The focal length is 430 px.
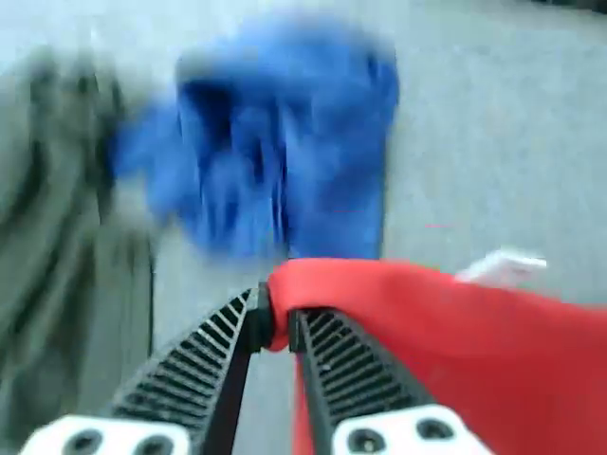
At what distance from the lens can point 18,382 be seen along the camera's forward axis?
0.232 metres

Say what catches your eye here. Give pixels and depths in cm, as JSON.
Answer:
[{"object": "olive cloth", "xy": [58, 247], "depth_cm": 26.7}, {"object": "red shirt", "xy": [446, 331], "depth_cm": 13.1}]

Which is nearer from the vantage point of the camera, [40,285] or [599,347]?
[599,347]

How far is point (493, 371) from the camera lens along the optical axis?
137mm

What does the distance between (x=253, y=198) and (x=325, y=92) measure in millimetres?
82

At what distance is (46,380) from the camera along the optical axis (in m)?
0.240

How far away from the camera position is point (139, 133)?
312mm

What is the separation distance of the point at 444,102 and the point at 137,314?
0.906 ft

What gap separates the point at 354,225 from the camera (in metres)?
0.269

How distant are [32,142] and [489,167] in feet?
1.036

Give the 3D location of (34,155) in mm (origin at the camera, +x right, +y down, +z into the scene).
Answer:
(-166, -44, 278)

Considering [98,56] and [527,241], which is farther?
[98,56]

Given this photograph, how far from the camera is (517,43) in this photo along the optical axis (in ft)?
1.225

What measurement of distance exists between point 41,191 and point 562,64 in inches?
16.11

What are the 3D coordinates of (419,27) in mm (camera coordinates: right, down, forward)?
(112, -174, 383)

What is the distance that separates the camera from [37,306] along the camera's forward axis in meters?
0.251

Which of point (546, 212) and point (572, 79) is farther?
point (572, 79)

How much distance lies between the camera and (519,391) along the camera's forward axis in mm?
142
